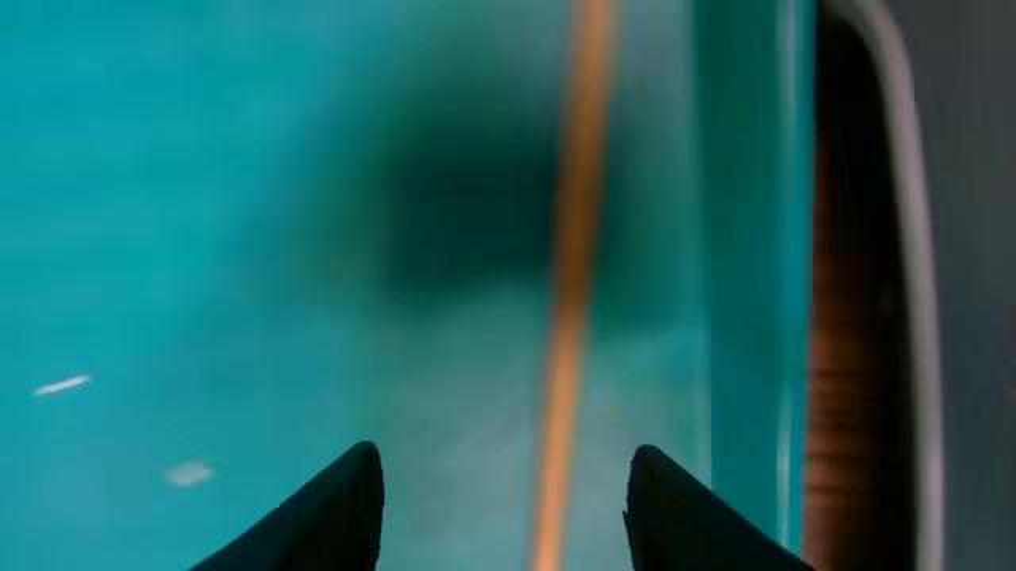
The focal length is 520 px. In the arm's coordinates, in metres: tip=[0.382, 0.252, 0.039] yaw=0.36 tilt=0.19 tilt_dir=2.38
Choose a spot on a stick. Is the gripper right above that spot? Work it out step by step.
Stick: at (569, 286)
Where the gripper would land: (516, 381)
Offset right in the image ≈ 0.013 m
Offset up in the image ≈ 0.026 m
Image right, in the arm's axes = (cos(yaw), sin(yaw)) = (cos(0.36), sin(0.36)) = (0.936, 0.352)
Image up, in the arm's axes = (-sin(yaw), cos(yaw)) = (-0.352, 0.936)
Move = offset right · image right + offset up · image up = 0.013 · (0.936, 0.352) + 0.026 · (-0.352, 0.936) = (0.003, 0.029) m
Goal = tip + move = (0.382, 0.252) + (0.003, 0.029) = (0.385, 0.281) m
Length of the move = √(0.003² + 0.029²) = 0.029 m
Lined up (within 0.02 m)? 0.029 ≥ 0.02, so no
